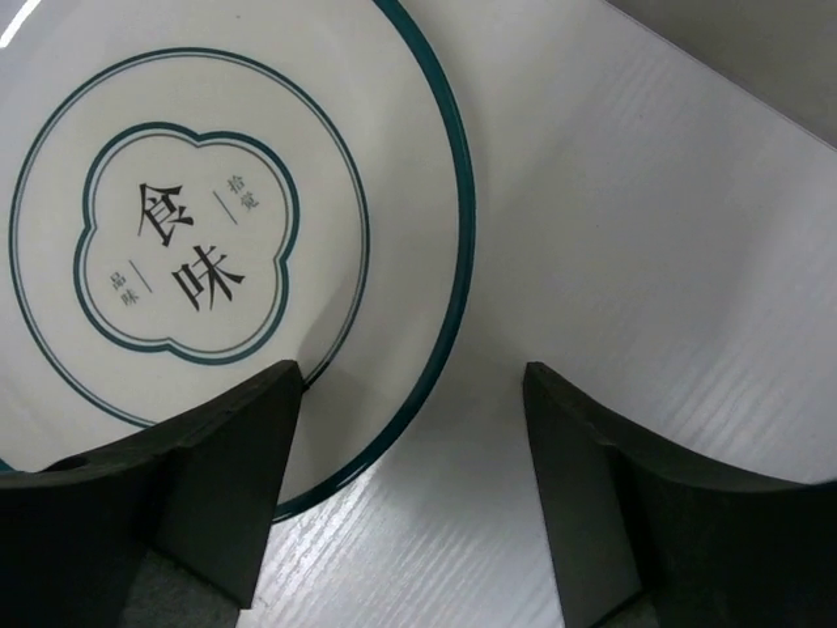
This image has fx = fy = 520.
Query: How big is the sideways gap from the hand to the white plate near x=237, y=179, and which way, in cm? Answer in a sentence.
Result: With respect to the gripper tips, the lateral displacement of the white plate near x=237, y=179 is 5.2 cm to the left.
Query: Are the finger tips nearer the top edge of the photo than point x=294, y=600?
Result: Yes.
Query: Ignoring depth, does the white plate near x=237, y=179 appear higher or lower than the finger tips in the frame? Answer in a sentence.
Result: In the frame, the white plate near x=237, y=179 appears higher than the finger tips.
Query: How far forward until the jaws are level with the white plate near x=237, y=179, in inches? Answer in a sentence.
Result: To be level with the white plate near x=237, y=179, the gripper must still advance 1.8 in.
